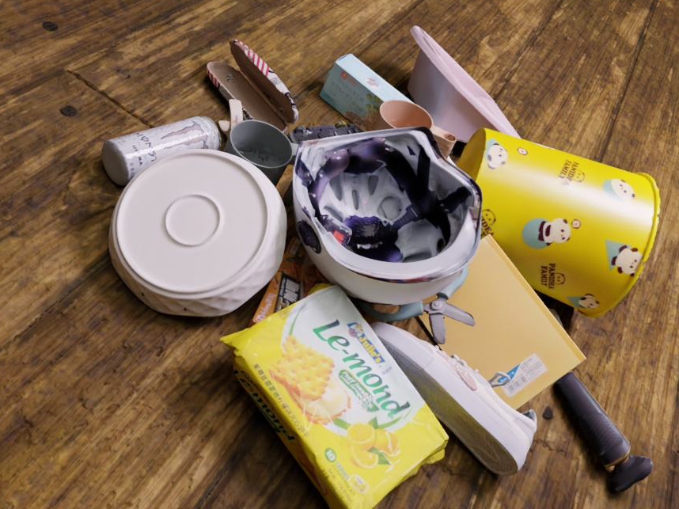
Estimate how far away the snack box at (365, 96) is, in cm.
118.4
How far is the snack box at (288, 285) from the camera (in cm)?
90.0
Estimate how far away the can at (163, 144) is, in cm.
93.5
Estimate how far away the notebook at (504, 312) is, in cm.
94.5
